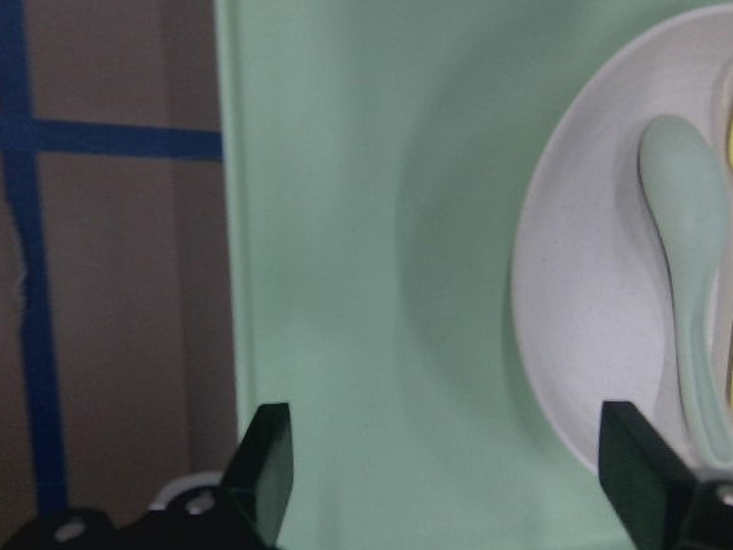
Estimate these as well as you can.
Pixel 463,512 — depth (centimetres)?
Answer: 25.1 cm
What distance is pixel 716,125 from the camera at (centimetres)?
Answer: 24.8 cm
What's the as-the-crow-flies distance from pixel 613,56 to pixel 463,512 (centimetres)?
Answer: 19.1 cm
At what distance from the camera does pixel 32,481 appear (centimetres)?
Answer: 21.5 cm
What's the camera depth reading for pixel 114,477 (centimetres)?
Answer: 22.1 cm
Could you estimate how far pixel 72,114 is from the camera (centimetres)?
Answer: 20.2 cm
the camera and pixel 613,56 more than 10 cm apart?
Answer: yes
